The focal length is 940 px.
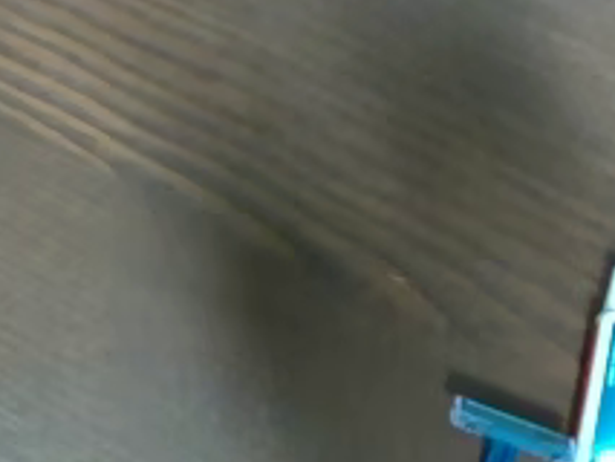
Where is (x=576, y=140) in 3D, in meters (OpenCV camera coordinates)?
(0.109, -0.037, 0.382)

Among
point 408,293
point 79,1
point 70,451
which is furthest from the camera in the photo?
point 79,1

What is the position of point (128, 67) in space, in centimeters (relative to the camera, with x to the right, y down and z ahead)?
(-7.2, -6.5, 37.1)

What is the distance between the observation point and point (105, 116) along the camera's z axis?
36.3 centimetres

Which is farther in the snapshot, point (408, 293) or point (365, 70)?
point (365, 70)

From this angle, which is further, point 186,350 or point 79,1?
point 79,1

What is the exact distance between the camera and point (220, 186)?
0.359m

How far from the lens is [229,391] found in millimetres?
336

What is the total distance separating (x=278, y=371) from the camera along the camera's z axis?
339 millimetres

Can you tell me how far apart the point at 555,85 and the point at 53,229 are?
211mm

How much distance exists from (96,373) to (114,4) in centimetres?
15.0

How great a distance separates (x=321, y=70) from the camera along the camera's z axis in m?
0.379

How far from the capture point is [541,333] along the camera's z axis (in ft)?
1.162

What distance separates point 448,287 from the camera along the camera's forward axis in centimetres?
35.6

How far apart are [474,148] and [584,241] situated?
0.182ft

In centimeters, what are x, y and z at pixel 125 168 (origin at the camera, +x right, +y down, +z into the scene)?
(-6.9, -2.4, 35.7)

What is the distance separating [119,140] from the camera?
36.0cm

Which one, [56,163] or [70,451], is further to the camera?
[56,163]

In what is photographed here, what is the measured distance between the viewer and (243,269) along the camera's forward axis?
34.9cm

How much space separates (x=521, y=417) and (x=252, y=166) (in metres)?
0.135

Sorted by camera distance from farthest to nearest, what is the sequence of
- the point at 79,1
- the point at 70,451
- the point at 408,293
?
the point at 79,1 > the point at 408,293 > the point at 70,451

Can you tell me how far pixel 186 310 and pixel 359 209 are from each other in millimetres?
76

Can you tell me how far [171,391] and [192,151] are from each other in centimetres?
9.1
